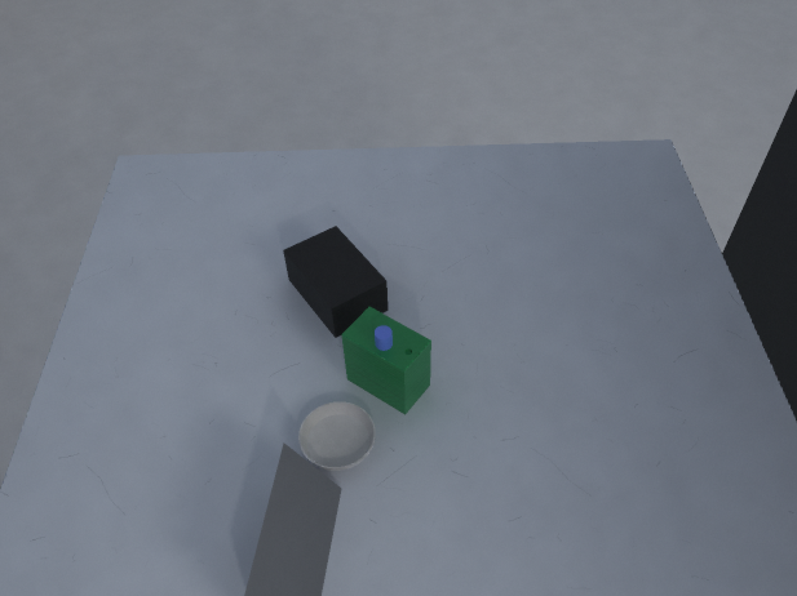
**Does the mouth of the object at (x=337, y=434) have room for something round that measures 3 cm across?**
yes

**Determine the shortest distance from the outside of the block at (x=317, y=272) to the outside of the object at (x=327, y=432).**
8 cm

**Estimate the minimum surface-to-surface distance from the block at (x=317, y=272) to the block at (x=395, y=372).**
4 cm

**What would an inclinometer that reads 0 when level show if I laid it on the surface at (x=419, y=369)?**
90°

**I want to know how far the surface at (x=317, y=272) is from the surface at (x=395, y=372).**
15 cm

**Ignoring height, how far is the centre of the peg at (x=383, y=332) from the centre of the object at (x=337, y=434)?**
7 cm

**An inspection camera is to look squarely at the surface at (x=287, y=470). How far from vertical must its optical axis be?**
60°

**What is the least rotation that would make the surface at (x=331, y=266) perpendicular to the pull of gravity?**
0°

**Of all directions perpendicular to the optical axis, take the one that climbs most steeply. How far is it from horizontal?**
41°

